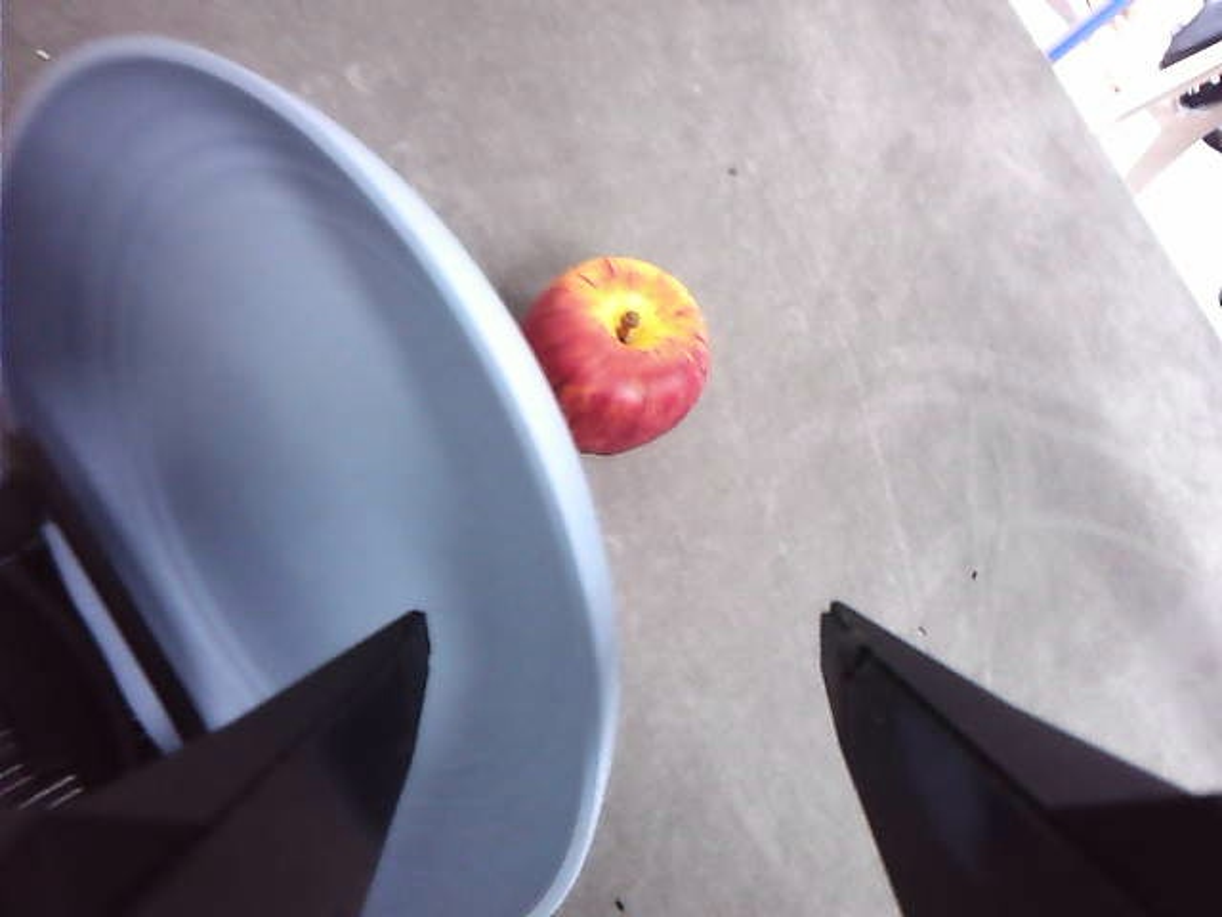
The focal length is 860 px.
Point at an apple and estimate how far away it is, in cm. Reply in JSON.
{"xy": [615, 352], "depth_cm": 32.2}
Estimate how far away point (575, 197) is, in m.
0.417
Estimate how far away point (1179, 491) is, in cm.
57.8
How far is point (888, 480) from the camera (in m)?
0.455
